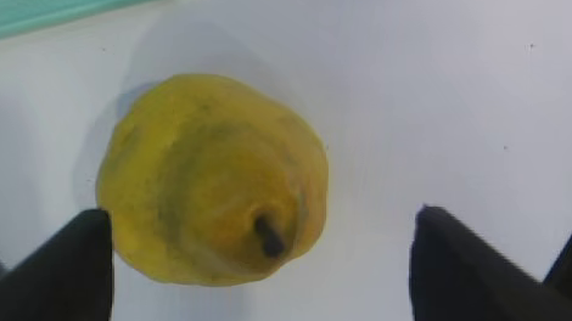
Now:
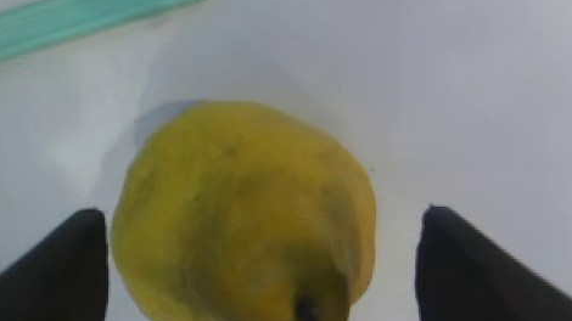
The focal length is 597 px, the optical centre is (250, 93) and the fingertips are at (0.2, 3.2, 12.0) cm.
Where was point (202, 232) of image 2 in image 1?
[178, 171]
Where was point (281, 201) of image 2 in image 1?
[246, 144]
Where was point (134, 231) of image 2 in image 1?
[118, 176]
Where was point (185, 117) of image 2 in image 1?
[166, 83]
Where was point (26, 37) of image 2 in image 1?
[25, 14]
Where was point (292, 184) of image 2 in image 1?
[256, 135]
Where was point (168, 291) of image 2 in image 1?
[146, 224]
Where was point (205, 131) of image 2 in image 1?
[183, 92]
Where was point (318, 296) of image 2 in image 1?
[273, 215]
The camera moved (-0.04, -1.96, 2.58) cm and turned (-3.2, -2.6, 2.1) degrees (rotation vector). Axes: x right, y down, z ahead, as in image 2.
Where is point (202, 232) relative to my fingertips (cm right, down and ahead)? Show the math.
Same point in image 1: (178, 171)
Lens distortion: small
Without the rotation = (178, 171) rotated by (3.2, 2.6, -2.1) degrees = (208, 139)
Disparity in y = 139 - 232 = -93 px
Pixels from centre = 139 - 93 = 46 px
Depth = (focal length * move down - pixels from centre * move ahead) / disparity = (597 * (-1.96) - 46 * 2.58) / (-93) = (-1170.12 - 118.68) / (-93) = -1288.8 / (-93) = 13.9 cm
Right of the camera = (x - centre x) * depth / focal length = (202 - 250) * 13.9 / 597 = -1.1 cm
Down from the camera = (y - centre y) * depth / focal length = (232 - 93) * 13.9 / 597 = 3.2 cm
From the fingertips = (right, down, depth) - fingertips = (-1.1, 3.2, 13.9) - (0.2, 3.2, 12.0) = (-1.3, 0.0, 1.9) cm
Between the fingers? no
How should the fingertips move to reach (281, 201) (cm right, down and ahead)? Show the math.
Same point in image 1: (246, 144)
Lens distortion: small
Without the rotation = (246, 144) rotated by (3.2, 2.6, -2.1) degrees = (274, 110)
Disparity in y = 110 - 201 = -91 px
Pixels from centre = 110 - 93 = 17 px
Depth = (focal length * move down - pixels from centre * move ahead) / disparity = (597 * (-1.96) - 17 * 2.58) / (-91) = (-1170.12 - 43.86) / (-91) = -1213.98 / (-91) = 13.3 cm
Right of the camera = (x - centre x) * depth / focal length = (281 - 250) * 13.3 / 597 = 0.7 cm
Down from the camera = (y - centre y) * depth / focal length = (201 - 93) * 13.3 / 597 = 2.4 cm
From the fingertips = (right, down, depth) - fingertips = (0.7, 2.4, 13.3) - (0.2, 3.2, 12.0) = (0.5, -0.8, 1.3) cm
Between the fingers? maybe
